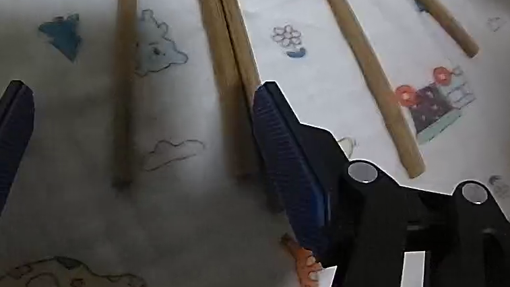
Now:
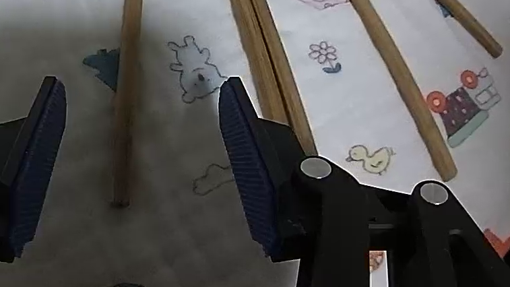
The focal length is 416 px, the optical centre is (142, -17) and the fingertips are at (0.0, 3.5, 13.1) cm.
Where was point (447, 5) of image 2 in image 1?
[423, 1]
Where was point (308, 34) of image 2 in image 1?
[273, 16]
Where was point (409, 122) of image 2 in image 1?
[376, 113]
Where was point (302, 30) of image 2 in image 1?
[267, 12]
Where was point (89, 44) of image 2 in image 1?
[48, 12]
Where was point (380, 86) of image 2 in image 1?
[346, 75]
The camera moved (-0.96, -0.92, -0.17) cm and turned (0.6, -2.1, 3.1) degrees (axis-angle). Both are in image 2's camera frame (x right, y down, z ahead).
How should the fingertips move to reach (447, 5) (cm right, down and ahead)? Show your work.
In image 1: (423, 1)
Lens distortion: too large to triangulate
Depth ~ 18.4 cm
Right of the camera ~ 16.9 cm
Down from the camera ~ 1.3 cm
From the fingertips = (right, down, depth) - fingertips = (16.9, 1.3, 18.4) - (0.0, 3.5, 13.1) = (16.9, -2.2, 5.3) cm
Between the fingers? no
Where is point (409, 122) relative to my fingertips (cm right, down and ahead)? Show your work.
In image 1: (376, 113)
Lens distortion: too large to triangulate
Depth ~ 14.2 cm
Right of the camera ~ 11.3 cm
Down from the camera ~ 5.9 cm
From the fingertips = (right, down, depth) - fingertips = (11.3, 5.9, 14.2) - (0.0, 3.5, 13.1) = (11.3, 2.4, 1.1) cm
Between the fingers? no
